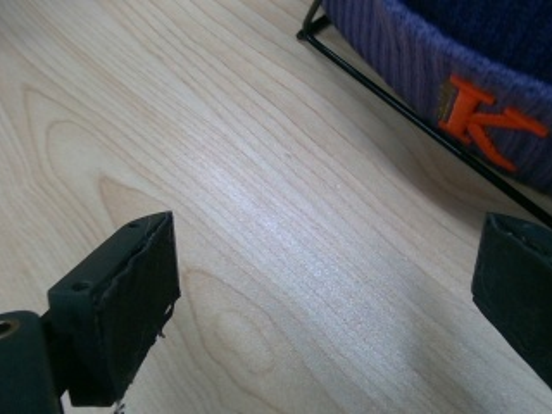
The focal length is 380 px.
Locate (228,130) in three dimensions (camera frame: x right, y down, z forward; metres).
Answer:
(-0.020, -0.033, 0.161)

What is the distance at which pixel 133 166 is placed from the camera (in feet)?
0.517

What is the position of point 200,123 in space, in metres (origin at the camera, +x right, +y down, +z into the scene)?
(-0.032, -0.036, 0.164)

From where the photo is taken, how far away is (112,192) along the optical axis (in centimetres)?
15.3

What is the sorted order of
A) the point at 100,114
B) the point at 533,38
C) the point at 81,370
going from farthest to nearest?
1. the point at 100,114
2. the point at 533,38
3. the point at 81,370

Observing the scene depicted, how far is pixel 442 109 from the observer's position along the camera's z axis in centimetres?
12.5

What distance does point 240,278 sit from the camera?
13.2cm

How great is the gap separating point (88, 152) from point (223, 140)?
0.191 ft

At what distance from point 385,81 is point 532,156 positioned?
0.226ft

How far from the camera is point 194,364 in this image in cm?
12.1

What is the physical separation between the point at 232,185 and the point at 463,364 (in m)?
0.101

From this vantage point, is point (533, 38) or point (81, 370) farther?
point (533, 38)

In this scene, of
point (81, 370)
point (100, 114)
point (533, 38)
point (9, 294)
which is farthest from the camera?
point (100, 114)

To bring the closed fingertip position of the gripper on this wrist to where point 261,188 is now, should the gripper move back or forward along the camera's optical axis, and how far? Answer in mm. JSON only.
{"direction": "forward", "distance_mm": 35}

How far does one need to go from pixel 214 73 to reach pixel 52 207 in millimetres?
90

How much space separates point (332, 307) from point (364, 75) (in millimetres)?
104

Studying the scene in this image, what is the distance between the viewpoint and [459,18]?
115 mm

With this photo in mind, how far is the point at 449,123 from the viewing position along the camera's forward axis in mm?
129

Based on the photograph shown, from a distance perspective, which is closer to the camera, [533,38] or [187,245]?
[533,38]

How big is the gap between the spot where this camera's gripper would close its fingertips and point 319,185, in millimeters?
36

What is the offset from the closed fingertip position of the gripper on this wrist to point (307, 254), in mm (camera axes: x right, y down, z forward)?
(-2, 10, 21)

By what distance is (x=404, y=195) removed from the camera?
0.139 m

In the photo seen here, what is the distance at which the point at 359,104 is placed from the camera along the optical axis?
160mm

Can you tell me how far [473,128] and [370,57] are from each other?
0.187 feet

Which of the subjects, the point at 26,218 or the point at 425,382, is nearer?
the point at 425,382

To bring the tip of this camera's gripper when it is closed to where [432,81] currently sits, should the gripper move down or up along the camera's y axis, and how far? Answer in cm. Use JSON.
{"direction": "up", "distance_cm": 4.7}

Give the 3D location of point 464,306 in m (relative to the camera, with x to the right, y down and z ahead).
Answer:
(0.062, 0.033, 0.120)
